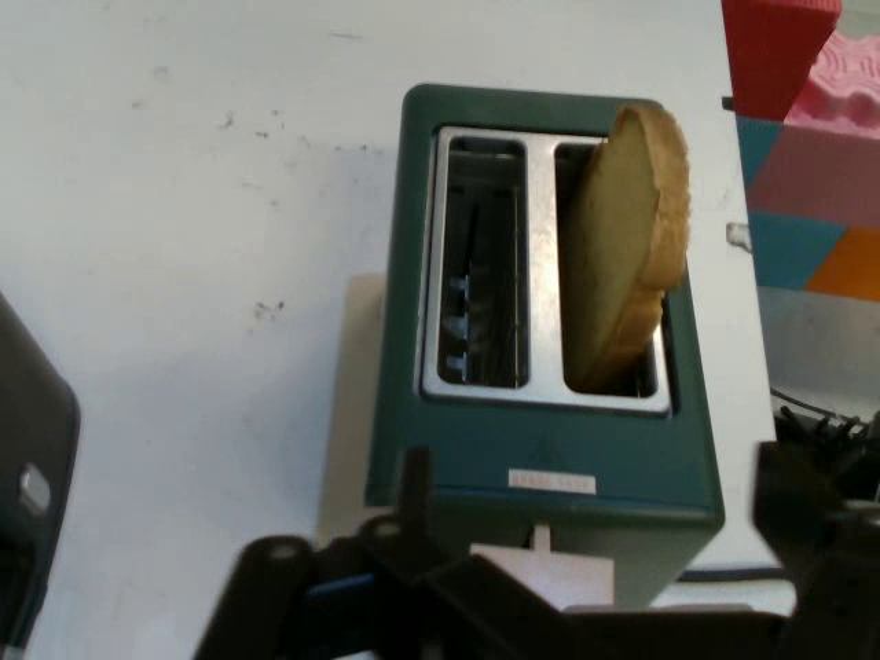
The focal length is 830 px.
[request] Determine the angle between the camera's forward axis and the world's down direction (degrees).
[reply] 33°
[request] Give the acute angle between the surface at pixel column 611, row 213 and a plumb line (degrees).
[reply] 8°
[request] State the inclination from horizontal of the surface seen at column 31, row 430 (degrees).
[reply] 85°
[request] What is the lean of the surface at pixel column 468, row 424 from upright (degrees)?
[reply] 88°
